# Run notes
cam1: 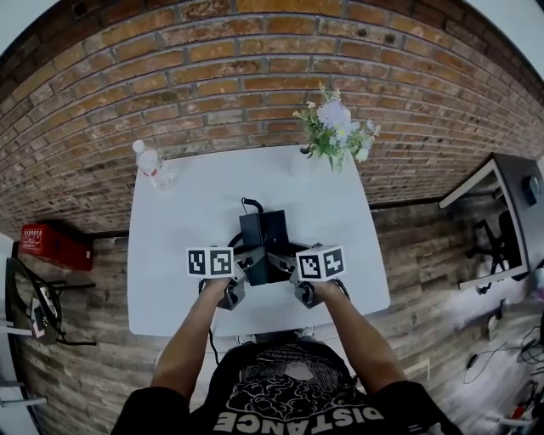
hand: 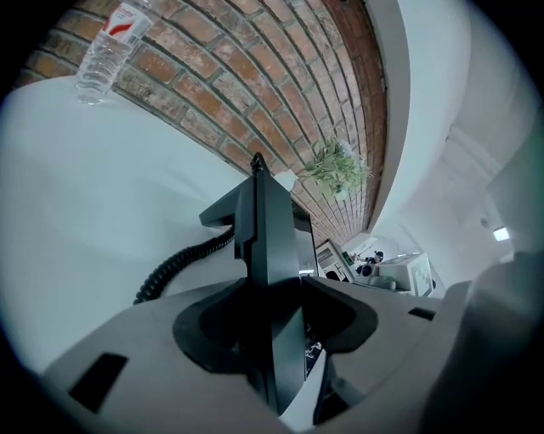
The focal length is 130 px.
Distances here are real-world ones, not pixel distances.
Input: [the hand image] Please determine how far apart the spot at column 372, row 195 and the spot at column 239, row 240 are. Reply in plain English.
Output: My estimate is 1414 mm.
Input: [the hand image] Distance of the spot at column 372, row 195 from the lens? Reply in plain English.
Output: About 1077 mm.
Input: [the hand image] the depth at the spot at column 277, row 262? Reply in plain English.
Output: Approximately 97 mm.
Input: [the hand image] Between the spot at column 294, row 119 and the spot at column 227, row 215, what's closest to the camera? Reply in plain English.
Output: The spot at column 227, row 215 is in front.
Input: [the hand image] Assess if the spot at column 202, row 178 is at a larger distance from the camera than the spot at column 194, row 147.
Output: no
